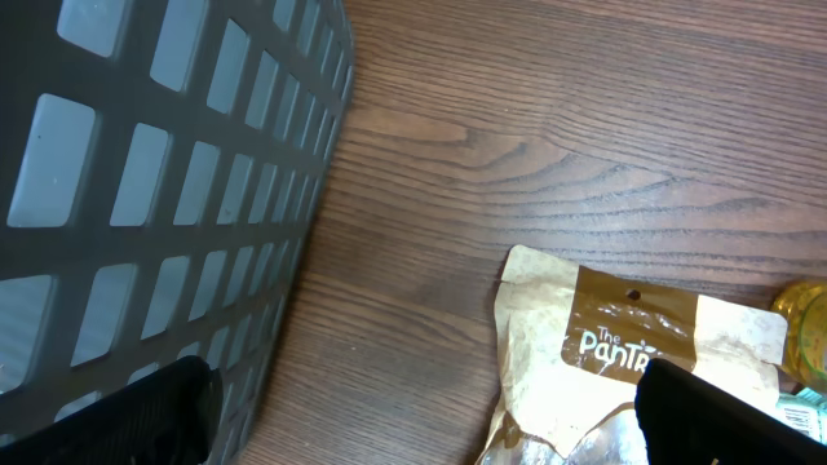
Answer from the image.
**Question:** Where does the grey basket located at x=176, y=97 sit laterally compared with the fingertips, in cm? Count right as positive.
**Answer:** -6

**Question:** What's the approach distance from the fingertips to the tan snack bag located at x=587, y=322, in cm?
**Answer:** 12

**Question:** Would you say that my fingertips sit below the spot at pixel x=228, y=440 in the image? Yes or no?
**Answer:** no

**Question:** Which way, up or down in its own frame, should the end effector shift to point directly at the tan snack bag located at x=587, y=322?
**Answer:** down

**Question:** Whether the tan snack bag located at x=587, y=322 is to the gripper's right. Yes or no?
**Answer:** yes

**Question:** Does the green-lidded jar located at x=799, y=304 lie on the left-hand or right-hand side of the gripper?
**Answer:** right

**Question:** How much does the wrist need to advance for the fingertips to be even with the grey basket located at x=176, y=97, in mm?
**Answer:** 48

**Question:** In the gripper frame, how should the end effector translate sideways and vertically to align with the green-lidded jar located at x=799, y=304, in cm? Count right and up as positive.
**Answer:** [21, -6]

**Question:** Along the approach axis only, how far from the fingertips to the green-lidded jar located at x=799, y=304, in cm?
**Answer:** 12

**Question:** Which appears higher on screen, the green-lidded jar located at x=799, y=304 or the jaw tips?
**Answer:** the green-lidded jar located at x=799, y=304

